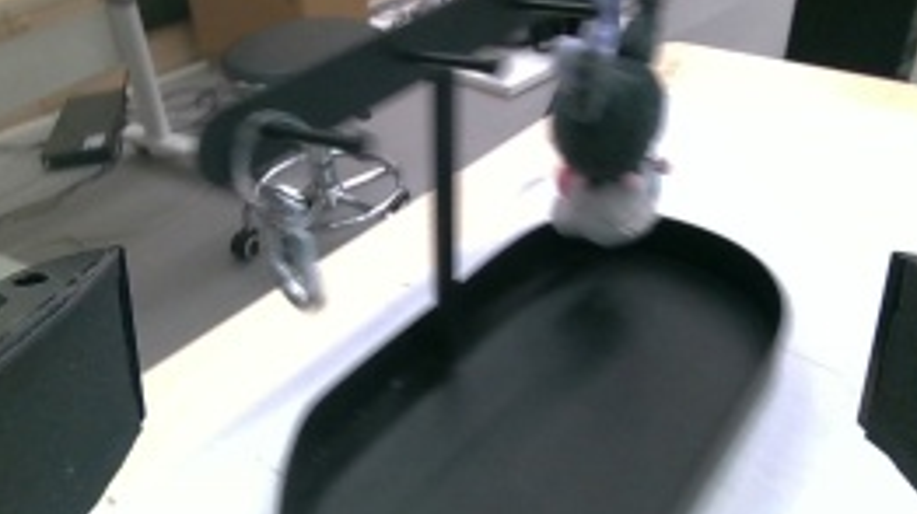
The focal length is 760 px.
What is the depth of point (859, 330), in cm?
40.3
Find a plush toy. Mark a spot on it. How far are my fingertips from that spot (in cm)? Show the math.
Where the fingertips would meet: at (488, 288), depth ≈ 11.4 cm
Plush toy: at (607, 110), depth ≈ 35.7 cm
Forward = object depth - fingertip depth = 35.7 - 11.4 = 24.3 cm
Right of the fingertips ≈ 7.6 cm
Down from the fingertips ≈ -6.8 cm
Straight-line distance = √(forward² + right² + down²) = √(24.3² + 7.6² + (-6.8)²) = 26.4 cm
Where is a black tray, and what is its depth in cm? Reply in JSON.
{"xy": [502, 456], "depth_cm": 34.8}
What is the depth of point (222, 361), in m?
0.437
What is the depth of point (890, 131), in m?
0.581
